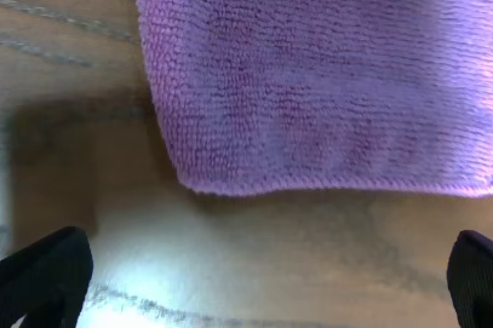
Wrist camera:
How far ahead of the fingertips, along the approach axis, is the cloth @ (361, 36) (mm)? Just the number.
41

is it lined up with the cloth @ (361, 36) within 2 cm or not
no

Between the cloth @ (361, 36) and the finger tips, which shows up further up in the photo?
the cloth @ (361, 36)

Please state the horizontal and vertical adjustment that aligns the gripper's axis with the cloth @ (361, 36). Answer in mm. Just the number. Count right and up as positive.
(28, 42)

